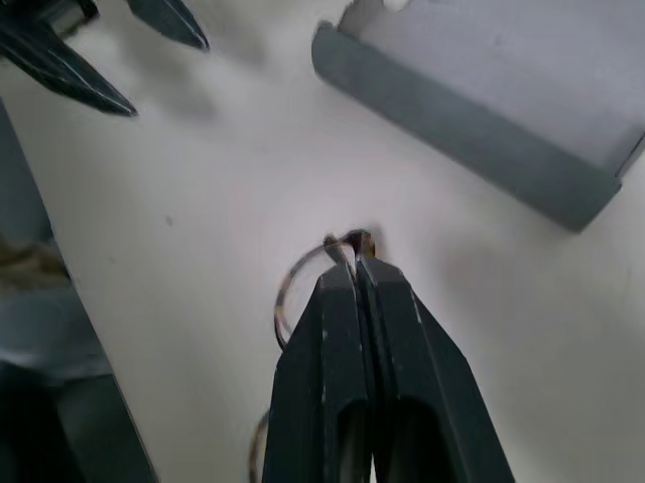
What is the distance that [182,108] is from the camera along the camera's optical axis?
236 mm

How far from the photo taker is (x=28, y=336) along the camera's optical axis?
34.9cm

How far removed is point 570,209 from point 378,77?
0.10m

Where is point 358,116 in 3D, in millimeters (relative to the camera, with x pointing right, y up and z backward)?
(22, 67, -214)

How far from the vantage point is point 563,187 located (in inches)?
6.08

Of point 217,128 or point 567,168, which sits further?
point 217,128

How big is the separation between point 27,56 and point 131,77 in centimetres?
9.2

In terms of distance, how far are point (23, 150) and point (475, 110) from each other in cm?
26.6

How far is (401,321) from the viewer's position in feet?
0.23

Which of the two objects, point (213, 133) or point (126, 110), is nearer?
point (126, 110)

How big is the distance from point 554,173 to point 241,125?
0.514 feet

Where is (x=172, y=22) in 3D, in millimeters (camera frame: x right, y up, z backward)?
(-70, 106, -192)

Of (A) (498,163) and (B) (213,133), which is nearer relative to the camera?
(A) (498,163)

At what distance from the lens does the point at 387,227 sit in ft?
0.61

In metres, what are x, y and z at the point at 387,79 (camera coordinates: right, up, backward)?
(0.033, 0.076, -0.189)

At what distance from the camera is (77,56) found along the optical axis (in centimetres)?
16.8

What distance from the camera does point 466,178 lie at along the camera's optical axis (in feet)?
0.62

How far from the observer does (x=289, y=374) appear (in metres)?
0.06

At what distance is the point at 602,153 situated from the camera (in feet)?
0.59

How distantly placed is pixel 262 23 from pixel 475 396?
0.822 feet

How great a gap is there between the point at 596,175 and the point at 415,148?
0.08 meters
